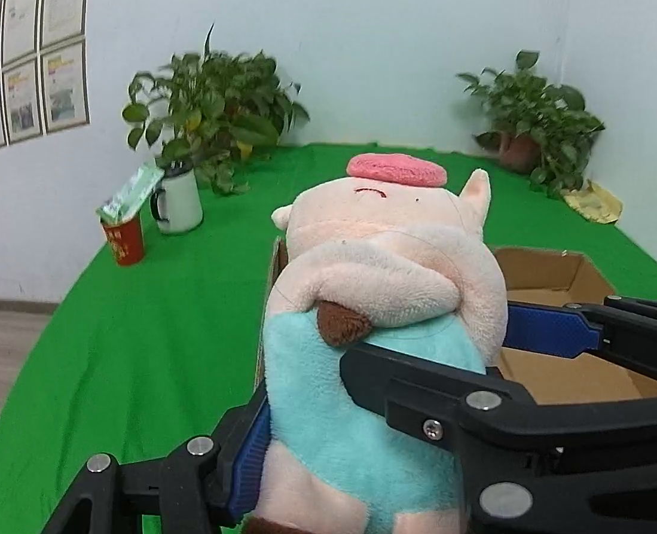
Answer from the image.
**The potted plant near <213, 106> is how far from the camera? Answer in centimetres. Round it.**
roughly 78 centimetres

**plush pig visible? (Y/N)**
Y

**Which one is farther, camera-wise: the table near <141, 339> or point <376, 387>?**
the table near <141, 339>

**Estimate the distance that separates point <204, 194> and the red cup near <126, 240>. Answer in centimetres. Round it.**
roughly 28 centimetres

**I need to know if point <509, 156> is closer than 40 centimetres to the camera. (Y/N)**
N

